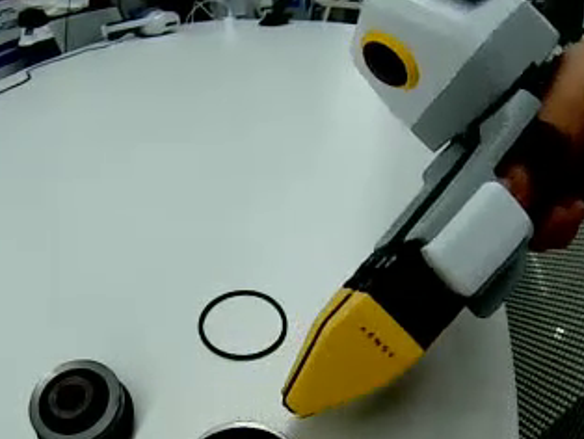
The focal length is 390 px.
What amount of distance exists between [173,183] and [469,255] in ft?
0.82

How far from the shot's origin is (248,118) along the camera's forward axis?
16.99 inches

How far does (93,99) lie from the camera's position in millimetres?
540

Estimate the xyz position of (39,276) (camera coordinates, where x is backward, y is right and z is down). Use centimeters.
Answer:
(-21.2, -15.9, 3.2)

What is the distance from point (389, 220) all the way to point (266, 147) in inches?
5.68

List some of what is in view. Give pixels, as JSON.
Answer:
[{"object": "loose black rubber ring", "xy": [242, 298]}]

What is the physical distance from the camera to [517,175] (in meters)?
0.11

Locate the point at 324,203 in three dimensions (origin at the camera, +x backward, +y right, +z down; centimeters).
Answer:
(-28.4, 2.4, -1.2)

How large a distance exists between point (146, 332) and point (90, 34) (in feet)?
5.09

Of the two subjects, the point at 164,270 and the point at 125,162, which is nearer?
the point at 164,270

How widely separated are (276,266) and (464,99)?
142mm

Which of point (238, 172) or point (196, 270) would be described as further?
point (238, 172)

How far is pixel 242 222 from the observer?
0.26 metres

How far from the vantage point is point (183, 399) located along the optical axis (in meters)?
0.15

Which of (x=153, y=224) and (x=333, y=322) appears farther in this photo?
(x=153, y=224)

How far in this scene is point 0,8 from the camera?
5.650 ft

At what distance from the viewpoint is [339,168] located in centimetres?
33.4

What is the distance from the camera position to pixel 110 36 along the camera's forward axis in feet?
4.17
